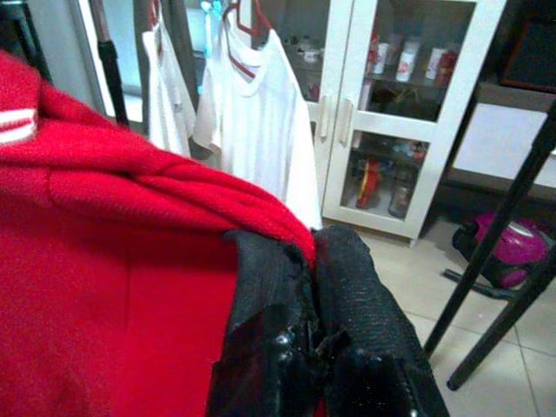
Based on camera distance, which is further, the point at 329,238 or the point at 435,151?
the point at 435,151

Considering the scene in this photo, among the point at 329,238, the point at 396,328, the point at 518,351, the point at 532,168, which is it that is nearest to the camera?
the point at 396,328

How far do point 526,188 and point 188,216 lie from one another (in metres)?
0.61

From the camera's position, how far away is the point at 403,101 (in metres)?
1.02

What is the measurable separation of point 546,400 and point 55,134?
114.9 cm

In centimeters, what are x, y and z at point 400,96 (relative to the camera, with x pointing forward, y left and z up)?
(101.9, -36.1, 31.4)

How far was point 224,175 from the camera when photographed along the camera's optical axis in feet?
0.30

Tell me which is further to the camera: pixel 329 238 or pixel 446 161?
pixel 446 161

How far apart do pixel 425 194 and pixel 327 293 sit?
3.804 feet

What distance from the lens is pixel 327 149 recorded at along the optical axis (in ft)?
3.76

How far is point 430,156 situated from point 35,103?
1109mm

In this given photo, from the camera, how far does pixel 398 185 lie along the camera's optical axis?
1.18 m

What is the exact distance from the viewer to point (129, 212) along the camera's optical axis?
8.7 cm

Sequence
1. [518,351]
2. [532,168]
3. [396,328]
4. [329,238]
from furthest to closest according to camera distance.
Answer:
[518,351]
[532,168]
[329,238]
[396,328]

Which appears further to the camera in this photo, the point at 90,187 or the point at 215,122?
the point at 215,122

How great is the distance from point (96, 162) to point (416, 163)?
1138 mm

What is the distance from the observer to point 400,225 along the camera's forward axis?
122.1 cm

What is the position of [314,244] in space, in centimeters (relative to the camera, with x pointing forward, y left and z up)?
(8.3, -0.9, -0.9)

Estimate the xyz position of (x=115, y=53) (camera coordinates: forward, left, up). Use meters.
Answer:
(0.700, 0.321, 0.303)

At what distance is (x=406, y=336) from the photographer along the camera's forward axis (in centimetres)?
6.0

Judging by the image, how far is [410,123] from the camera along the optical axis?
3.384 ft

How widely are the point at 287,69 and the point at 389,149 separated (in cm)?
73.0

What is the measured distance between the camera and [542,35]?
0.86 metres
